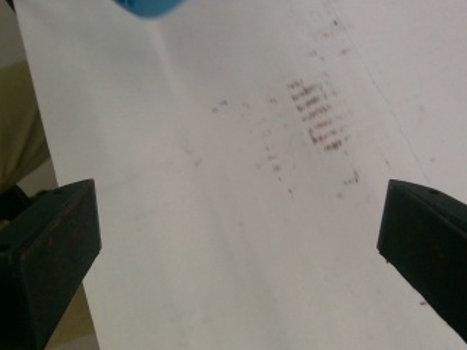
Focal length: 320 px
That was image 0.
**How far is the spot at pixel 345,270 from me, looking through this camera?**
26.2 cm.

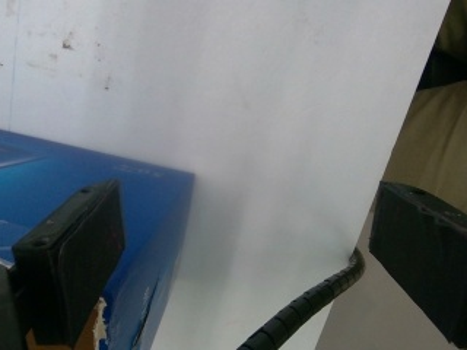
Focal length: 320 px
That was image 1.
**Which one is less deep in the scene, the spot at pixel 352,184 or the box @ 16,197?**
It looks like the box @ 16,197 is nearer.

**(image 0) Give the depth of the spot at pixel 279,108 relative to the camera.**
I'd say 29.1 cm.

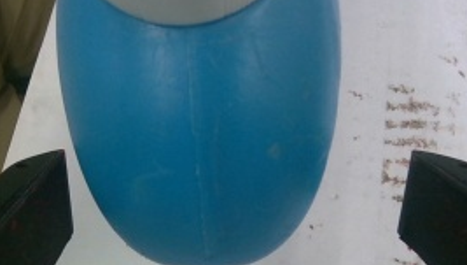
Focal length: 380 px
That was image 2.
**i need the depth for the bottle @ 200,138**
5.7 cm.

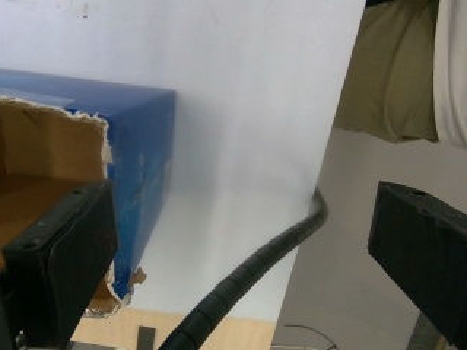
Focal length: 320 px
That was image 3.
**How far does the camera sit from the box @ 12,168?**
About 28.3 cm from the camera.

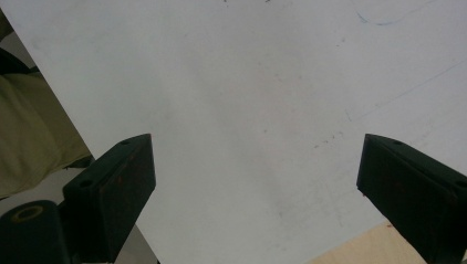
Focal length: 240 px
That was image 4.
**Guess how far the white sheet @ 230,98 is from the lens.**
24.2 cm or so.

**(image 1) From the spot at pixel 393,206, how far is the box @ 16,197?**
About 13.8 cm apart.

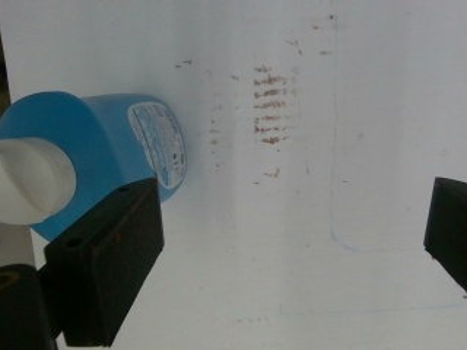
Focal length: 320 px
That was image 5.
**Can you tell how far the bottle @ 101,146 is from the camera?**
I'd say 15.0 cm.

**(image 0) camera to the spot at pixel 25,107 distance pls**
About 40.5 cm from the camera.

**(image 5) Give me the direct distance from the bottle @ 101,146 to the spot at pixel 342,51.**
Best guess: 23.4 cm.

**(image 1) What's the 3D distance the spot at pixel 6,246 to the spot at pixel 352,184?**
Around 22.6 cm, point to point.

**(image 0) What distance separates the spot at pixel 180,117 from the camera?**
I'd say 28.6 cm.

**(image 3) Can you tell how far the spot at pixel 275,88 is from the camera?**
Its depth is about 27.4 cm.

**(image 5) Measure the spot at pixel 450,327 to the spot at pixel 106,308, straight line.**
Looks like 40.9 cm.

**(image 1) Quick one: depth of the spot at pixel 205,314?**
I'd estimate 28.0 cm.

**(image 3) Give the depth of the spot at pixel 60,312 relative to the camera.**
Estimated at 6.3 cm.

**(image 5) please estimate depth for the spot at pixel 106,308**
Looks like 6.9 cm.

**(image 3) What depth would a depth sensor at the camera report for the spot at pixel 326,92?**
The depth is 27.7 cm.

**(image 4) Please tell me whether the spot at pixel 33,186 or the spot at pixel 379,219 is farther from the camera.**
That would be the spot at pixel 33,186.

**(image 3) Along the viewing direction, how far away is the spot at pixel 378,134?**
Close to 41.5 cm.

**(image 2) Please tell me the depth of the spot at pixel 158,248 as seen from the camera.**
The camera is 6.8 cm from the spot at pixel 158,248.

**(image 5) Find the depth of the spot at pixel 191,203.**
Somewhere near 32.1 cm.

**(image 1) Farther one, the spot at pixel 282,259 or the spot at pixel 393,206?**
Probably the spot at pixel 282,259.

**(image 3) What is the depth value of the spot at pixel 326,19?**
The camera is 25.9 cm from the spot at pixel 326,19.

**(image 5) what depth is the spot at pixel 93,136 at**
That's 14.9 cm.

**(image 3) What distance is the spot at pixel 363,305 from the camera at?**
About 112.4 cm from the camera.

